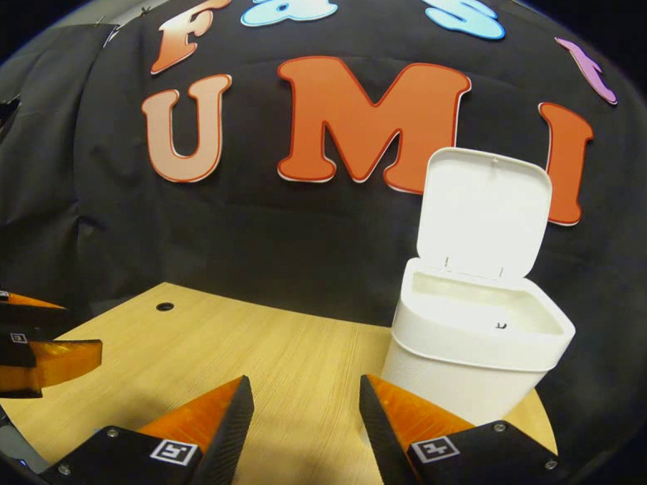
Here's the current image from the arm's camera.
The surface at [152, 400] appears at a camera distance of 11.1 in.
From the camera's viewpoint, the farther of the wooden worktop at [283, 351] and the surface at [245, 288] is the surface at [245, 288].
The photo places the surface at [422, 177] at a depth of 17.4 in.
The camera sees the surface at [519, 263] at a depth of 13.3 in.
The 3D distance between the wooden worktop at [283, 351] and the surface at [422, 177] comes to 18.0 in.
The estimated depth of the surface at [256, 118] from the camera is 18.2 in.
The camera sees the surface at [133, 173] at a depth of 22.2 in.
